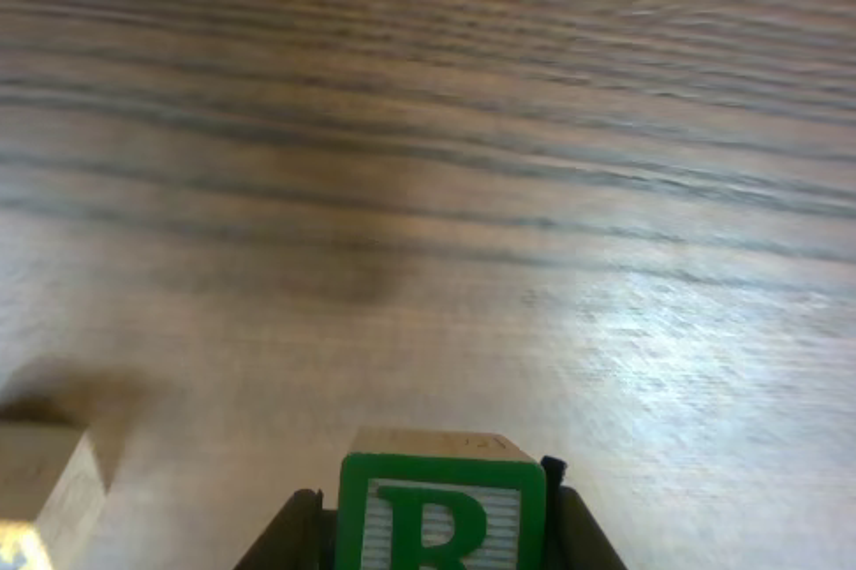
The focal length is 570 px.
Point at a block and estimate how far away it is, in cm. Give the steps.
Pixel: (439, 519)
Edge pixels: (338, 529), (542, 539)
Apparent size = √((542 − 338)² + (539 − 529)²) = 204 px
Physical size ≈ 2.8 cm
Depth = focal length × physical size / apparent size = 570 × 2.8 / 204 = 7.8 cm
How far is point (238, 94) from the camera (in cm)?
9.9
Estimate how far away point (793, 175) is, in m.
0.11
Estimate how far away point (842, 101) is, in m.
0.10
